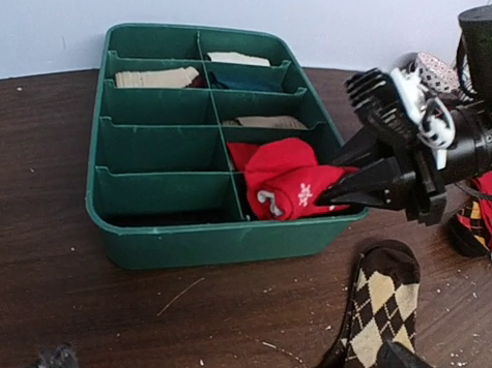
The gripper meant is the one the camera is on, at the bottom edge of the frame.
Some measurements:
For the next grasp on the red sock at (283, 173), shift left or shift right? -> For the red sock at (283, 173), it's right.
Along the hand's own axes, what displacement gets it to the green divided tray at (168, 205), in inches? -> It's 2.3 in to the left, 2.4 in down and 8.7 in forward.
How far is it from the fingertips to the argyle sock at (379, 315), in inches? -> I'd put it at 10.6 in.
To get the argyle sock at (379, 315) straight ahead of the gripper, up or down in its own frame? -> For pointing at the argyle sock at (379, 315), the required vertical shift in gripper coordinates is down.
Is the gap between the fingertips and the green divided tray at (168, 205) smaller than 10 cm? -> Nope
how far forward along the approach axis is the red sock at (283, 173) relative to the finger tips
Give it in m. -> Estimated 0.188 m.
